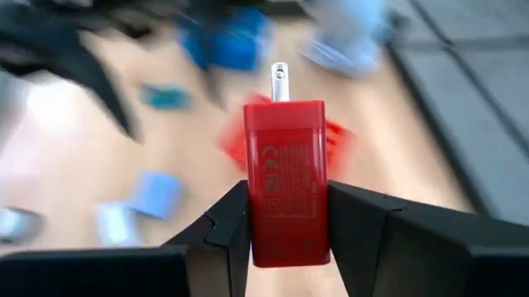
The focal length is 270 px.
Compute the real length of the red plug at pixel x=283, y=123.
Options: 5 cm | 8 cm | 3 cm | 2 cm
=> 8 cm
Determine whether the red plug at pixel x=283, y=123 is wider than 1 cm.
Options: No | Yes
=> Yes
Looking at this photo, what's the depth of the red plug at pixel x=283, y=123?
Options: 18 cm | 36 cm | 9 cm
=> 9 cm
